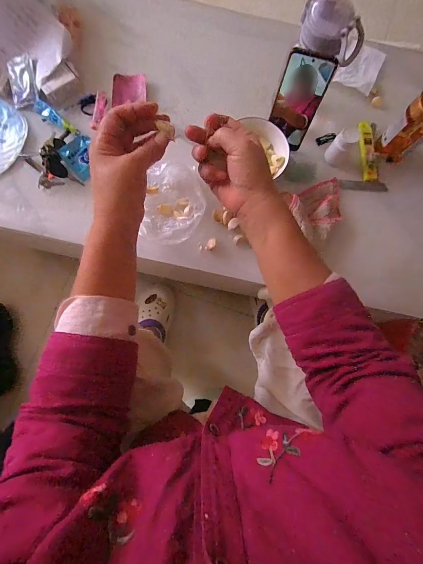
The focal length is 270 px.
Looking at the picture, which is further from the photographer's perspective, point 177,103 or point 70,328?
point 177,103

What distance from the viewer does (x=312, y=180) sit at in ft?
1.833

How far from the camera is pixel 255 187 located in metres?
0.312

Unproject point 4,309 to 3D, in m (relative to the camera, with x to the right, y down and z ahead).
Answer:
(-0.633, 0.083, 0.835)

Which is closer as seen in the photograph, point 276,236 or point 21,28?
point 276,236

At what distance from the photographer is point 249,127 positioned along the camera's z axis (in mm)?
505

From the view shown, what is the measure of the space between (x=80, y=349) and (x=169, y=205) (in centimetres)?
32.9

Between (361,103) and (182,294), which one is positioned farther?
(182,294)

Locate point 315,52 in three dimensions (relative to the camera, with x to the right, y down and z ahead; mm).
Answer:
(158, -350, 416)

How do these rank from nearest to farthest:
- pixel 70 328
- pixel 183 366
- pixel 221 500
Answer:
1. pixel 221 500
2. pixel 70 328
3. pixel 183 366

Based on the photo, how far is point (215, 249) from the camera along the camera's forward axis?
1.730 feet

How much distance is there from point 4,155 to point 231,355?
0.708 metres

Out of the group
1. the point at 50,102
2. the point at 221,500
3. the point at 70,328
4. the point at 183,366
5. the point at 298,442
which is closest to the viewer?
the point at 221,500

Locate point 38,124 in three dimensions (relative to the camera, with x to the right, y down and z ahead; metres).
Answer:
(-0.342, -0.310, 0.538)

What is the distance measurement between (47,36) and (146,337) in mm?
605

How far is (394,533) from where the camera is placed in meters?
0.155

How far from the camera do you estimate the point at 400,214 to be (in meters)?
0.591

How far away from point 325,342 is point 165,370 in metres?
0.278

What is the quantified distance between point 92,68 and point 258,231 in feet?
1.845

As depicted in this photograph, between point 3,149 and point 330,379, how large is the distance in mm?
689

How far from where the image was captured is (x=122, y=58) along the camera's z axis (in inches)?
23.06

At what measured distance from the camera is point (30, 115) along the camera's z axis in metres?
0.540

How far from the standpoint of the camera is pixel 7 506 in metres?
0.211
